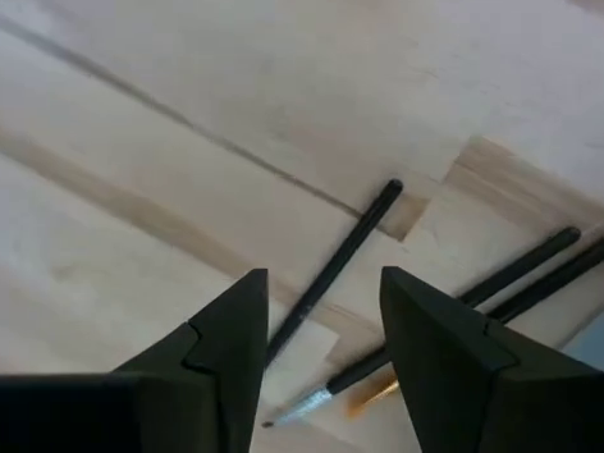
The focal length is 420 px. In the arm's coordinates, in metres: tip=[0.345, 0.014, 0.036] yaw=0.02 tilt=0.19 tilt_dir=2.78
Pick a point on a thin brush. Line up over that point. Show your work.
Thin brush: at (328, 277)
Spot straight below the gripper: (346, 242)
Gap right in the picture ≈ -0.006 m
Gap up in the picture ≈ -0.014 m
Picture right, in the arm's axes = (cos(yaw), sin(yaw)) = (cos(0.02), sin(0.02)) = (1.000, 0.020)
Picture up, in the arm's axes = (-sin(yaw), cos(yaw)) = (-0.020, 1.000)
Move = gap right · picture right + gap up · picture up = -0.006 · (1.000, 0.020) + (-0.014) · (-0.020, 1.000) = (-0.006, -0.014) m
New position = tip + move = (0.345, 0.014) + (-0.006, -0.014) = (0.339, 0.000) m
Distance to move = √((-0.006)² + (-0.014)²) = 0.015 m
Lined up before the move (within 0.02 m)? 0.015 < 0.02, so yes
